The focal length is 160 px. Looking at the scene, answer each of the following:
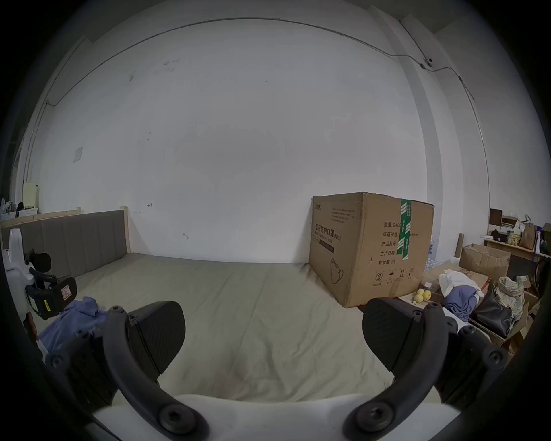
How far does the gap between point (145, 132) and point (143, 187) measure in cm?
48.2

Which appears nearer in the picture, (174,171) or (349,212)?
(349,212)

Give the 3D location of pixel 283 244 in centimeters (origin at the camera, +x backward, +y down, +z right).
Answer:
(-118.4, 17.2, 5.9)

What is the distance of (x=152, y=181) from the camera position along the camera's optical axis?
101.2 cm

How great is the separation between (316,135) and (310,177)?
1.118ft

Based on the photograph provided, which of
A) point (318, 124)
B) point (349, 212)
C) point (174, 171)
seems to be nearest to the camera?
point (349, 212)

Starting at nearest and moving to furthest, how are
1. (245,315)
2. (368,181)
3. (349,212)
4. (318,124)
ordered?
(245,315) → (349,212) → (318,124) → (368,181)

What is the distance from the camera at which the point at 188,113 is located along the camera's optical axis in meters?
0.987

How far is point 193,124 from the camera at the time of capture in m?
1.005

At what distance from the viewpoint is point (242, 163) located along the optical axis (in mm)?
1089

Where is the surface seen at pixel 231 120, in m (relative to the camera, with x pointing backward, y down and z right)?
(-1.041, -0.749, -0.329)

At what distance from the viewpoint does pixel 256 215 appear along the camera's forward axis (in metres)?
1.140

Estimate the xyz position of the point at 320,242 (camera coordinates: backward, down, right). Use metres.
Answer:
(-0.991, 0.132, 0.280)

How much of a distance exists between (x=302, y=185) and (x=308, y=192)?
2.71 inches

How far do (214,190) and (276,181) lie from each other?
0.440m

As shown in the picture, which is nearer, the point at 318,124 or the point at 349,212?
the point at 349,212

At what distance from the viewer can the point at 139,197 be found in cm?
100.9

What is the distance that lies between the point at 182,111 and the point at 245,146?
64.4cm

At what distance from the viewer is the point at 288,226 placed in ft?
3.853

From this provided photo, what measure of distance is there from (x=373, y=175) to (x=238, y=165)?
1.107 metres

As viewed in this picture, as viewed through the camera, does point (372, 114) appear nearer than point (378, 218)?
No

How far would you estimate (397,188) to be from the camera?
125.6 cm

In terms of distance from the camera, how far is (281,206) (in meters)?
1.154
